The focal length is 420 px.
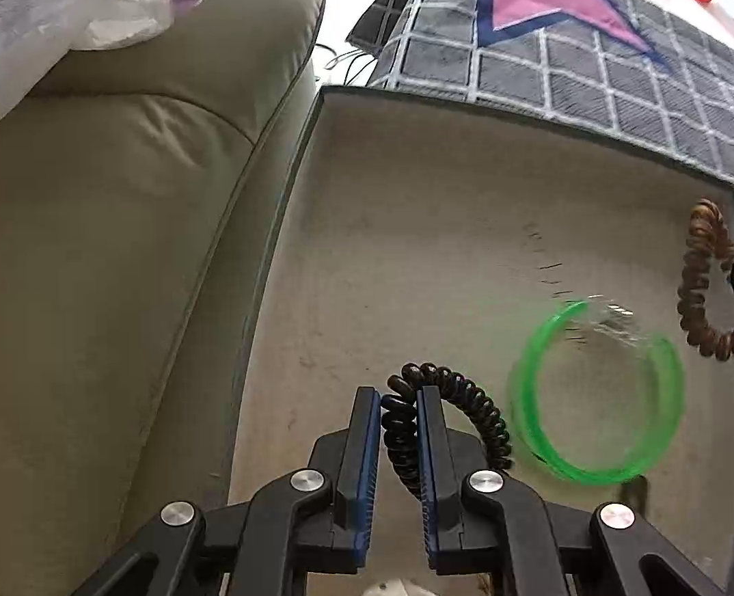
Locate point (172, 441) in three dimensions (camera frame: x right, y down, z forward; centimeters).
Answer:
(-19.5, 14.1, 37.1)

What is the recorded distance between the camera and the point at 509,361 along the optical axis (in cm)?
15.9

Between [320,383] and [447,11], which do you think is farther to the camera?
[447,11]

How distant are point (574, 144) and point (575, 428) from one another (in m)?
0.121

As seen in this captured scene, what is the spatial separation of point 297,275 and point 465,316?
0.068 metres

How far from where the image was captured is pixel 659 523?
0.443ft

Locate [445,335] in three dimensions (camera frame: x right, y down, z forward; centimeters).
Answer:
(3.1, 1.5, 16.2)

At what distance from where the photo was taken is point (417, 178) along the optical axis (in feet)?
0.584

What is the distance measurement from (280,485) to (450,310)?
4.12 inches

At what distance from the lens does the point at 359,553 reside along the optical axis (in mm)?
69

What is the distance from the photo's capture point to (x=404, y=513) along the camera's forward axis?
143 millimetres

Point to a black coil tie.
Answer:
[450,405]

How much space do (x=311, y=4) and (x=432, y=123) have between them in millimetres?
300

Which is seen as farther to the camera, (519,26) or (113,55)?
(113,55)

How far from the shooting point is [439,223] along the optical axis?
175mm

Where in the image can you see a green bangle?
(597, 391)

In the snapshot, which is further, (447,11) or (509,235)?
(447,11)

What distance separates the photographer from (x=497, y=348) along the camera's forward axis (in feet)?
0.526

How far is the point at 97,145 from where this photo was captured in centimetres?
29.5
